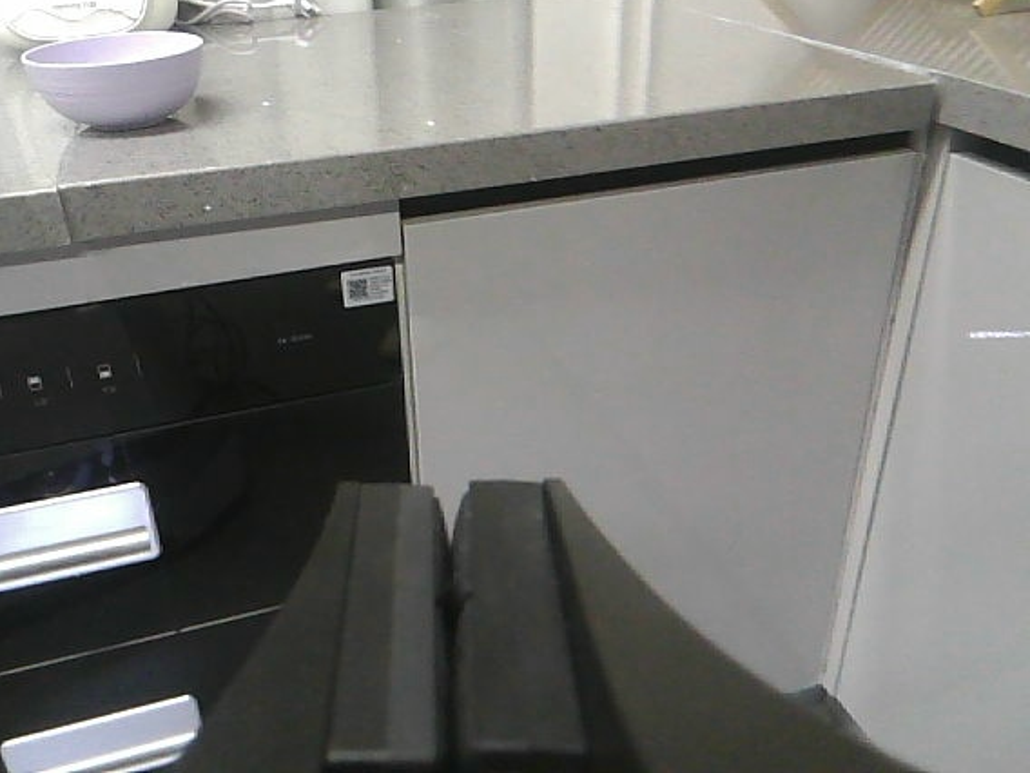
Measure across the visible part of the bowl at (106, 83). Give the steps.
True span ≈ 11.6 cm
Edges: (39, 92), (199, 72)
Apparent span = √((199 − 39)² + (92 − 72)²) = 161 px
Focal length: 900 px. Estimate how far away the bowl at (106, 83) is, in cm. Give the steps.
Distance = focal length × true span / apparent span = 900 × 11.6 / 161 = 64.8 cm
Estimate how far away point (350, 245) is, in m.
0.68
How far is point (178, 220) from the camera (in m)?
0.62
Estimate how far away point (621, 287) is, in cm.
76.1
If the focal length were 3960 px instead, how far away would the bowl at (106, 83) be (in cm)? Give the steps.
Distance = focal length × true span / apparent span = 3960 × 11.6 / 161 = 285.3 cm
